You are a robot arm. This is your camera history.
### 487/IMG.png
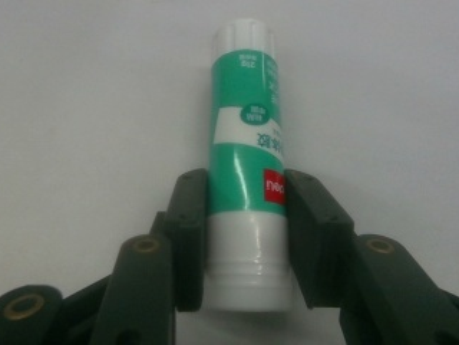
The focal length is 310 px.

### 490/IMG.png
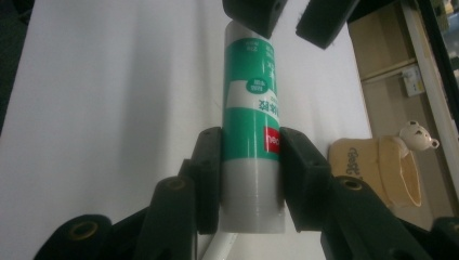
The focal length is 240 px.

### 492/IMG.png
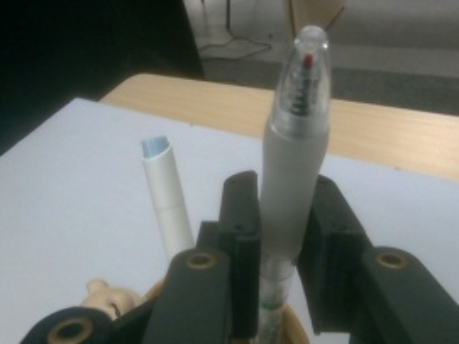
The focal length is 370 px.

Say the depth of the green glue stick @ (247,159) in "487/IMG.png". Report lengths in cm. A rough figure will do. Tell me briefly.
Maybe 8 cm.
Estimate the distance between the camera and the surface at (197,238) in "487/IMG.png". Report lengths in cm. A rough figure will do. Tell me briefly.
Depth: 7 cm.
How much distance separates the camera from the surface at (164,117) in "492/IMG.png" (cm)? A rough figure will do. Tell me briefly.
It's 43 cm away.
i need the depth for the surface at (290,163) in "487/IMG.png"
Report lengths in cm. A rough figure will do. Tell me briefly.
Somewhere near 12 cm.
